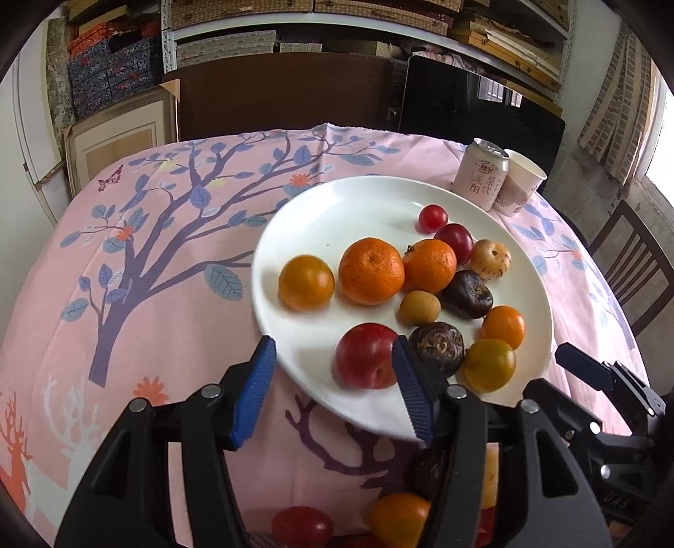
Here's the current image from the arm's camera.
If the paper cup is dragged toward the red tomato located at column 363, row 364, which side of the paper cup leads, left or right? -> left
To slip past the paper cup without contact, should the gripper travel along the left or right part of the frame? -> left
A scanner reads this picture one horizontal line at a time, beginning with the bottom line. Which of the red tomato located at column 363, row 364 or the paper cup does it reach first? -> the red tomato
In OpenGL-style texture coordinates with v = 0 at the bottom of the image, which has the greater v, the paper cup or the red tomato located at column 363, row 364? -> the paper cup
